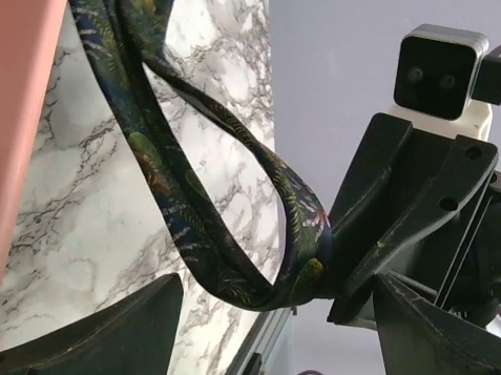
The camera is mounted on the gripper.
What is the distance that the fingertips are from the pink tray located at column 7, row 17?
0.114 m away.

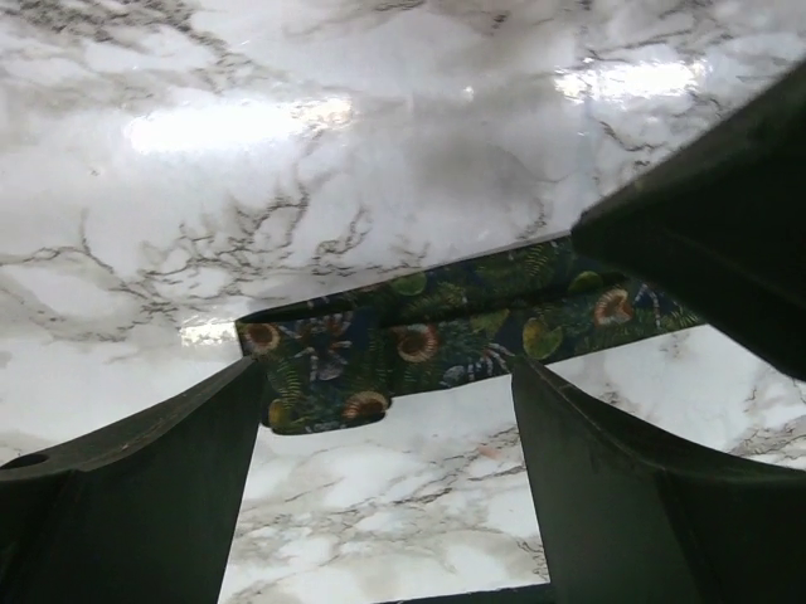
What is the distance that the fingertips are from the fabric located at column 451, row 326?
0.073 m away.

